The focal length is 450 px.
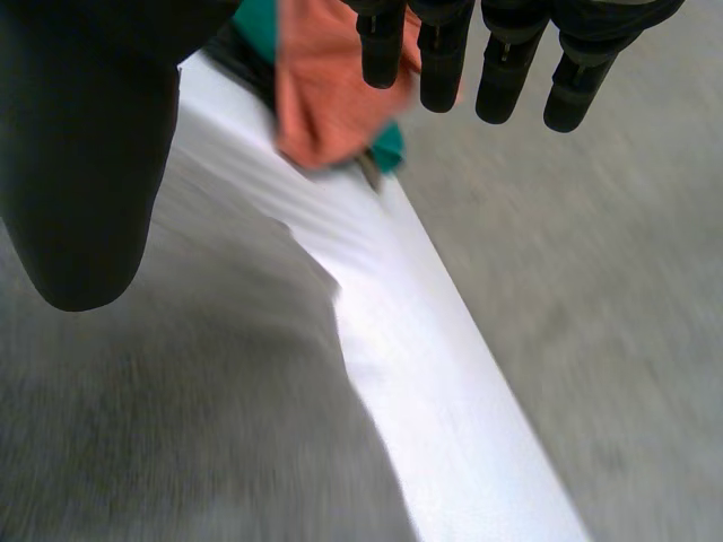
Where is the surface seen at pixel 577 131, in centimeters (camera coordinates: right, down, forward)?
(32.9, -20.3, 66.0)

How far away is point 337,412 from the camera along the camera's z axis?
0.278 meters

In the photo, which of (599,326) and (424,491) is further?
(599,326)

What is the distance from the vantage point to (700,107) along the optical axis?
0.575m

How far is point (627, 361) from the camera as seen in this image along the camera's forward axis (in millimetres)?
559

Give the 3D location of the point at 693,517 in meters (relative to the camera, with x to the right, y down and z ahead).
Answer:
(0.373, 0.279, 0.491)

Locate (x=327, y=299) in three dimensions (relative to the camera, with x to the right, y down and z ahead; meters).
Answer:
(-0.024, 0.025, 0.348)

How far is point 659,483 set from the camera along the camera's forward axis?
0.514 m

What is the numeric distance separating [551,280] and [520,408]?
0.609 feet

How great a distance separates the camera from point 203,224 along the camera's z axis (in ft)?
0.923

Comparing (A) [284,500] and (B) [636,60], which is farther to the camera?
(B) [636,60]

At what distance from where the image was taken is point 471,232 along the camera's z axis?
2.372 feet

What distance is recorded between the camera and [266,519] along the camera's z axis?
19.6 cm

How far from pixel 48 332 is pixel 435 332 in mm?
398

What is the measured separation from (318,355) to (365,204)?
303 mm

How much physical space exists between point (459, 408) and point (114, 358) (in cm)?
33.5

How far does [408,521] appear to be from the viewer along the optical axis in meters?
0.272

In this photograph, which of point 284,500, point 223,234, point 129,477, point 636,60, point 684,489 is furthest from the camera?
point 636,60

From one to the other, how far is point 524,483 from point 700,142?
481 millimetres

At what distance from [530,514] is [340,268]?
0.989 ft

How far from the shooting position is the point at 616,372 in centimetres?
56.3

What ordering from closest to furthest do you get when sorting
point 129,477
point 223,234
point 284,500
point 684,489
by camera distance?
point 129,477 → point 284,500 → point 223,234 → point 684,489

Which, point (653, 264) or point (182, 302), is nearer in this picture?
point (182, 302)
